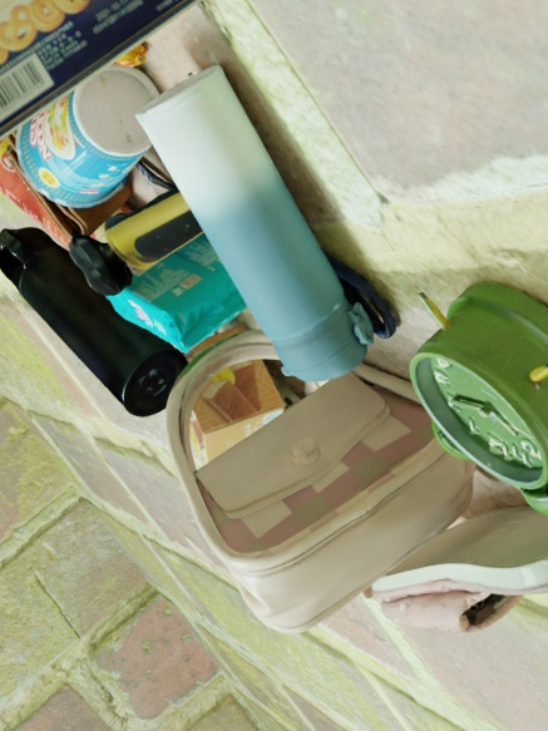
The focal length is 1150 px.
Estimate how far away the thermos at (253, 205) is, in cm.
76.0
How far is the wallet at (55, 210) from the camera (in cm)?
97.5
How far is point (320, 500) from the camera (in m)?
0.808
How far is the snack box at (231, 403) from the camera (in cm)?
104.3
